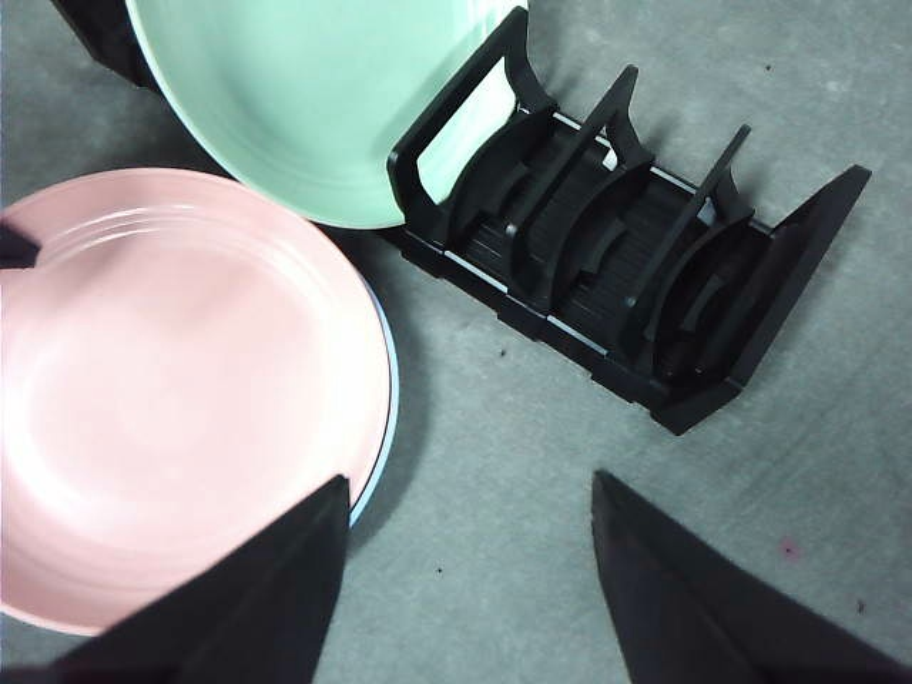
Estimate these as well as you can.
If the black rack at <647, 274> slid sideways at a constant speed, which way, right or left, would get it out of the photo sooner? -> right
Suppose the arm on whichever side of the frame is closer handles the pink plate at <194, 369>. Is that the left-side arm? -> yes
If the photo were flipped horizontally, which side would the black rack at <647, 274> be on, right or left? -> left
